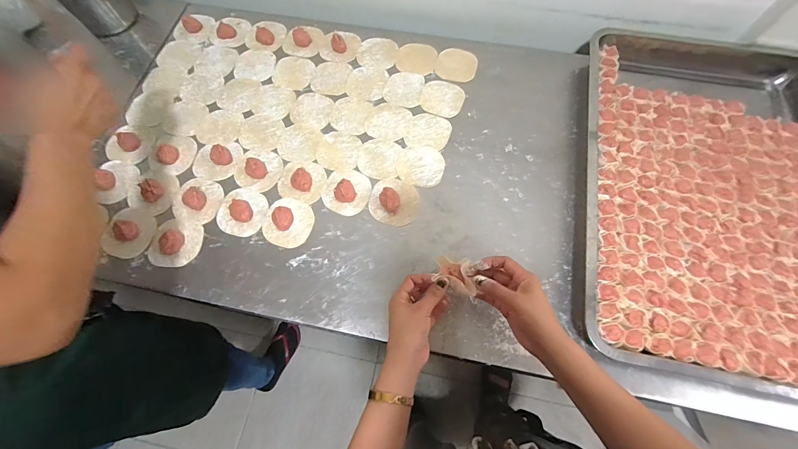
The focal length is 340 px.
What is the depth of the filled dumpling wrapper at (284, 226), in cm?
54.7
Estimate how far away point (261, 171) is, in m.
0.57
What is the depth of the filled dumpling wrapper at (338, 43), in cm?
68.4
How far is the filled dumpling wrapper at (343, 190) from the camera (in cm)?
56.7
